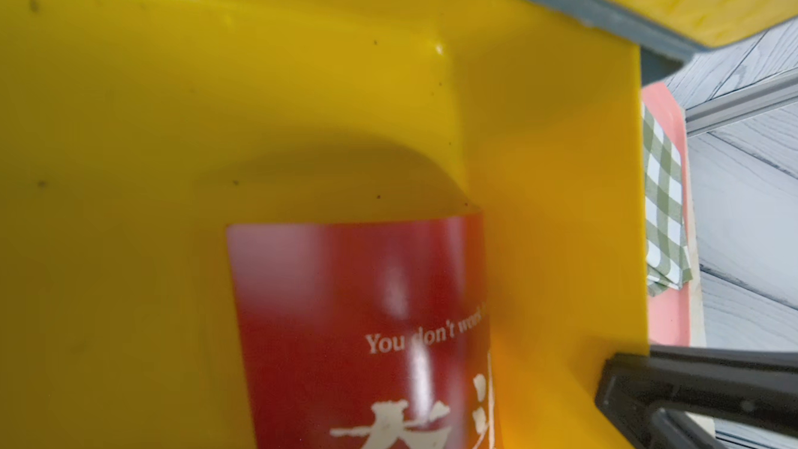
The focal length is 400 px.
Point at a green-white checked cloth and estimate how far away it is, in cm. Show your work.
Position in the image: (668, 258)
Edges: (664, 131), (670, 287)
Size in pixels = √((670 - 664)² + (287 - 131)²) = 156 px
True size ≈ 16.3 cm
Depth = focal length × true size / size in pixels = 400 × 16.3 / 156 = 41.8 cm
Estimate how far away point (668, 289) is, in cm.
44.3
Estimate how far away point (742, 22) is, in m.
0.080
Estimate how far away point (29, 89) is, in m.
0.070
